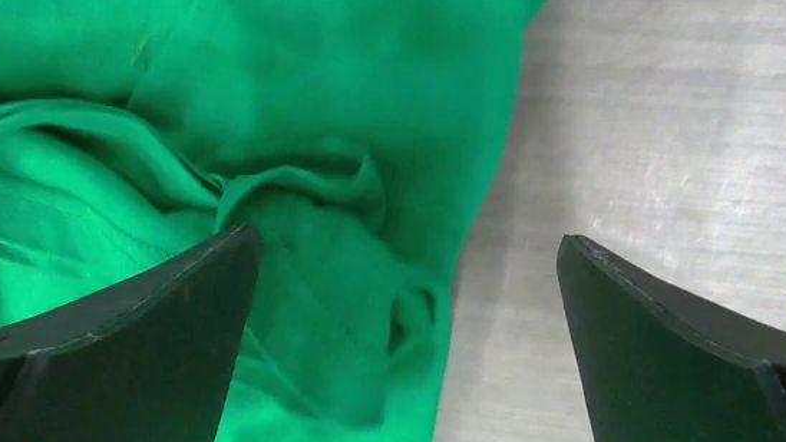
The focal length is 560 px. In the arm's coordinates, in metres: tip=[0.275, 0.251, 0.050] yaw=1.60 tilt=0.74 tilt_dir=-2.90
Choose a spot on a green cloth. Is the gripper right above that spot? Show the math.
Green cloth: pixel (217, 30)
Spot straight below the gripper: (412, 237)
Offset right in the picture ≈ -0.054 m
Offset up in the picture ≈ 0.058 m
Picture right, in the arm's axes = (cos(yaw), sin(yaw)) = (cos(1.60), sin(1.60)) = (-0.029, 1.000)
Picture up, in the arm's axes = (-sin(yaw), cos(yaw)) = (-1.000, -0.029)
Move = offset right * picture right + offset up * picture up = -0.054 * (-0.029, 1.000) + 0.058 * (-1.000, -0.029) = (-0.056, -0.056) m
Target = tip + move = (0.275, 0.251) + (-0.056, -0.056) = (0.219, 0.195) m
Distance to move = sqrt((-0.056)^2 + (-0.056)^2) = 0.079 m
Lined up (within 0.02 m)? 0.079 >= 0.02, so no
